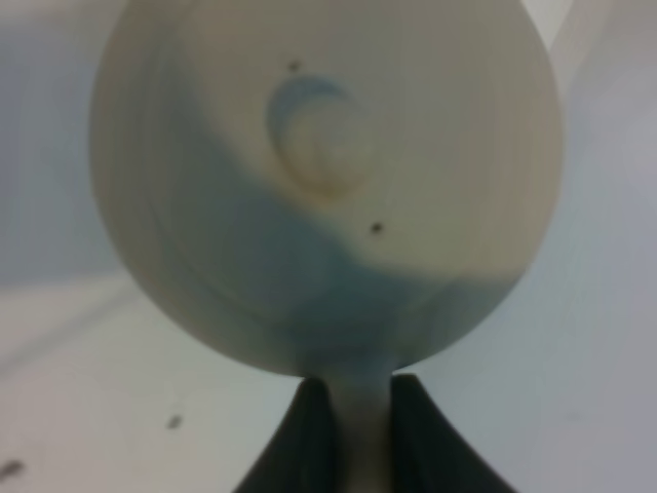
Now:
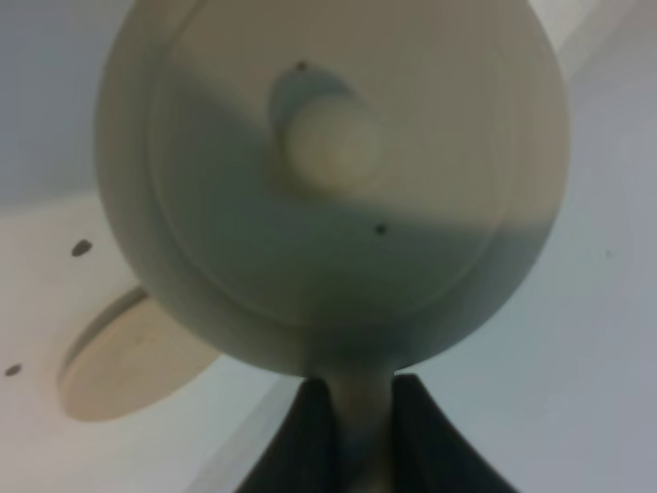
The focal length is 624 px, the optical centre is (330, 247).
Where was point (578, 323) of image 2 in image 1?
[559, 472]
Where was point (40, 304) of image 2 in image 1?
out of view
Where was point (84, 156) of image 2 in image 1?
out of view
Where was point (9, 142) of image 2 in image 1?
out of view
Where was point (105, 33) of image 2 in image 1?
out of view
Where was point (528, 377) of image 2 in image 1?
out of view
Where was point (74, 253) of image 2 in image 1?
out of view
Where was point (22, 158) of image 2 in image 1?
out of view
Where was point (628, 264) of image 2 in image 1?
[593, 406]
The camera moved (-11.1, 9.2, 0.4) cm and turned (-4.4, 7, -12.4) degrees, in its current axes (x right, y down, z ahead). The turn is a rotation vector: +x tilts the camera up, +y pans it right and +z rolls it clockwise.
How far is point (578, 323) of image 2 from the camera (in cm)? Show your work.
Match in image 1: (559, 472)
Lens distortion: small
Corrected for the turn = (559, 472) rotated by (4.4, -7, 12.4) degrees = (427, 447)
Shift in x = 427 - 578 = -151 px
Pixels from centre = 427 - 330 = 97 px
Depth = (focal length · move right - pixels from centre · move ahead) / shift = (624 · (-11.1) - 97 · 0.4) / (-151) = (-6926.4 - 38.8) / (-151) = -6965.2 / (-151) = 46.1 cm
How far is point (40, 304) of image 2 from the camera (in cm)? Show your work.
Match in image 1: out of view, so can't triangulate
Estimated depth ≈ 24.6 cm
